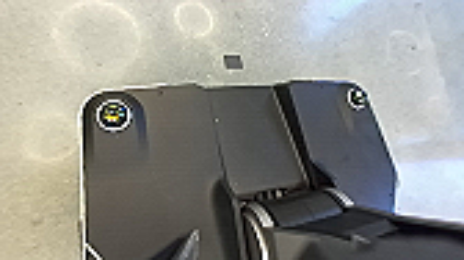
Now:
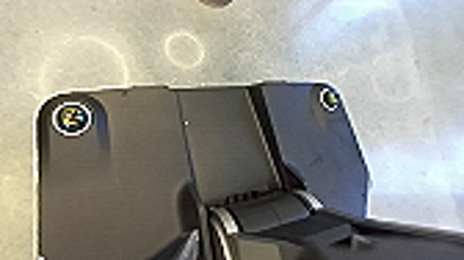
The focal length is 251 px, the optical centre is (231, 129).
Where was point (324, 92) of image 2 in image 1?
[351, 92]
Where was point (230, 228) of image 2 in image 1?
[266, 222]
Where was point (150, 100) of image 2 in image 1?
[184, 99]
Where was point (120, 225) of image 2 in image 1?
[158, 217]
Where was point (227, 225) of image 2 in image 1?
[263, 220]
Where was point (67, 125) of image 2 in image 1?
[110, 122]
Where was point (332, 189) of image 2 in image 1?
[360, 188]
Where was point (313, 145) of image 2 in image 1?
[340, 144]
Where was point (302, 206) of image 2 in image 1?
[333, 202]
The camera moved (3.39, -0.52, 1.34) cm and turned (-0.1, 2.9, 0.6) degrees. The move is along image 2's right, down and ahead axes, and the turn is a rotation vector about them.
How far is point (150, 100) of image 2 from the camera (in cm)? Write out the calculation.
In image 1: (184, 99)
Lens distortion: small
Corrected for the turn = (184, 99) rotated by (0.1, -2.9, -0.6) degrees = (170, 99)
Shift in x = 170 - 150 = 20 px
Pixels from centre = 170 - 231 = -61 px
Depth = (focal length * move right - pixels from centre * move ahead) / shift = (251 * 3.39 - (-61) * 1.34) / 20 = (850.89 - (-81.74)) / 20 = 932.63 / 20 = 46.6 cm
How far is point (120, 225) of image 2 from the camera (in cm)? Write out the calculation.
In image 1: (158, 217)
Lens distortion: small
Corrected for the turn = (158, 217) rotated by (0.1, -2.9, -0.6) degrees = (145, 219)
Shift in x = 145 - 120 = 25 px
Pixels from centre = 145 - 231 = -86 px
Depth = (focal length * move right - pixels from centre * move ahead) / shift = (251 * 3.39 - (-86) * 1.34) / 25 = (850.89 - (-115.24)) / 25 = 966.13 / 25 = 38.6 cm
